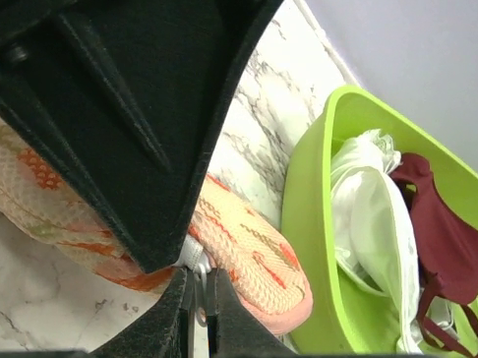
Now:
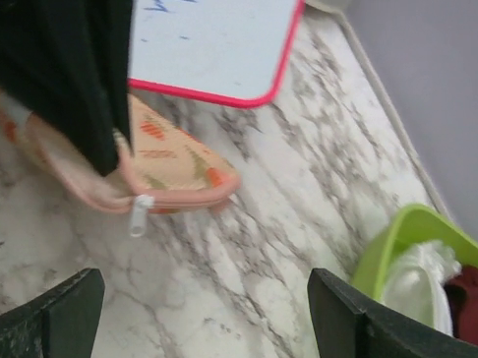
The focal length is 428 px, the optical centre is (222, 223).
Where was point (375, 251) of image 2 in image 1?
[306, 155]
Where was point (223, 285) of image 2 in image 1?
hidden
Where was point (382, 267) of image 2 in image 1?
[324, 174]
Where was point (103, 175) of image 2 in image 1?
moved
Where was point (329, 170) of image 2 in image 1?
hidden
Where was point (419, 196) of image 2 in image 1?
[336, 82]
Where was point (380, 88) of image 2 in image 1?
out of view
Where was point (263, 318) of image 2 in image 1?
hidden
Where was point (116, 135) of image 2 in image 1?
moved
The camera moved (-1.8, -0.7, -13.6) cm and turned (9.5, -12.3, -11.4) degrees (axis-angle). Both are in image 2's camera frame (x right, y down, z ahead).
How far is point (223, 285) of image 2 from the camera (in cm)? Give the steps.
Same point in image 1: hidden, so can't triangulate
Depth: about 43.3 cm
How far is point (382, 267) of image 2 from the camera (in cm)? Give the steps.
Same point in image 1: (324, 174)
Lens distortion: small
With the camera's turn undone = (324, 174) rotated by (-9.5, 12.3, 11.4) degrees = (429, 276)
Parallax in x = 429 - 382 = 47 px
Pixels from centre = 429 - 222 = 207 px
Depth = (focal length * move right - pixels from centre * move ahead) / parallax = (428 * (-1.8) - 207 * (-13.6)) / 47 = (-770.4 - (-2815.2)) / 47 = 2044.8 / 47 = 43.5 cm
